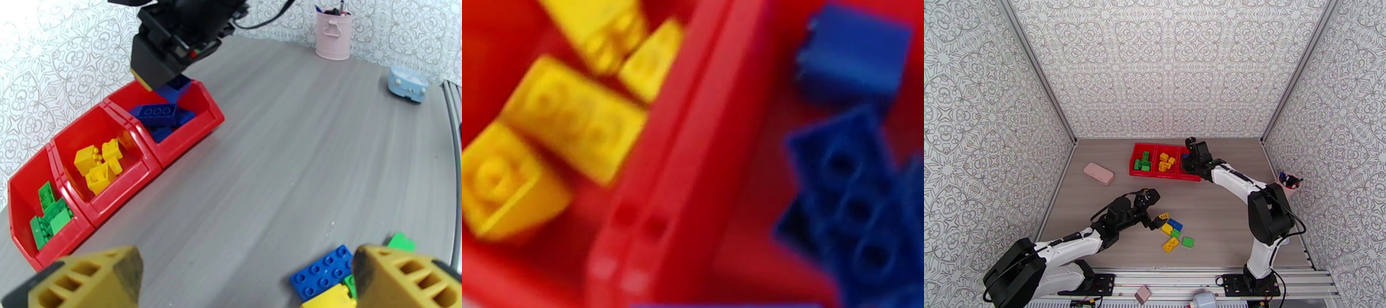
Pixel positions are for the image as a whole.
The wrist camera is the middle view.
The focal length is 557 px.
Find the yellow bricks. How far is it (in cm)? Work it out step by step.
Pixel: (577, 107)
Opposite edges: (552, 154), (594, 79)
Apparent size = sqrt((594 - 552)^2 + (154 - 79)^2) = 86 px
True size ≈ 3.7 cm
Depth = focal length * true size / apparent size = 557 * 3.7 / 86 = 24.0 cm
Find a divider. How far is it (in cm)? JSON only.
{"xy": [676, 163], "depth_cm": 15.5}
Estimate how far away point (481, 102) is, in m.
0.23
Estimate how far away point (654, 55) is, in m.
0.23
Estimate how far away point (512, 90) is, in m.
0.26
